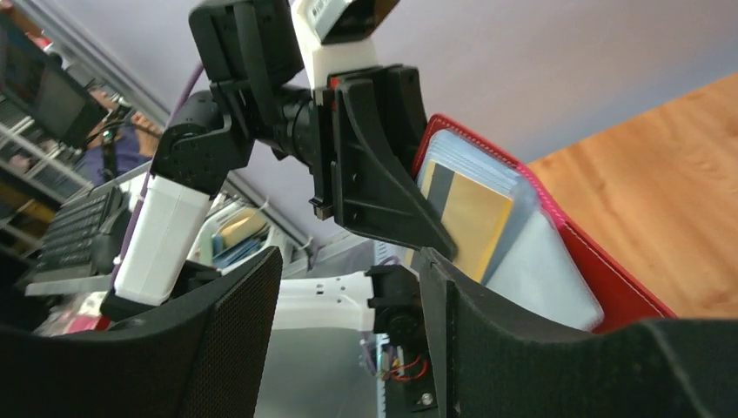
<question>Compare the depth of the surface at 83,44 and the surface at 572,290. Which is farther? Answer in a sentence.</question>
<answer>Of the pair the surface at 83,44 and the surface at 572,290, the one farther out is the surface at 83,44.</answer>
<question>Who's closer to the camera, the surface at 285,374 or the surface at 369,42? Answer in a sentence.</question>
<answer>Checking the surface at 285,374 against the surface at 369,42, the one with less depth is the surface at 369,42.</answer>
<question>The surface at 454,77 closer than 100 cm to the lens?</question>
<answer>Yep.</answer>
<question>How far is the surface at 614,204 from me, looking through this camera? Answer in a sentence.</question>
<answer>From where the picture was taken, the surface at 614,204 is about 53.1 cm away.</answer>
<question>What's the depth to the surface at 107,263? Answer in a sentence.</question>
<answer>The depth of the surface at 107,263 is 50.9 cm.</answer>
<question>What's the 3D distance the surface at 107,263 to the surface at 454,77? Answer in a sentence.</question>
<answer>The surface at 107,263 and the surface at 454,77 are 58.6 cm apart.</answer>
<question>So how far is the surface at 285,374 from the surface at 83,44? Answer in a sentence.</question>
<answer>The distance from the surface at 285,374 to the surface at 83,44 is 63.0 cm.</answer>
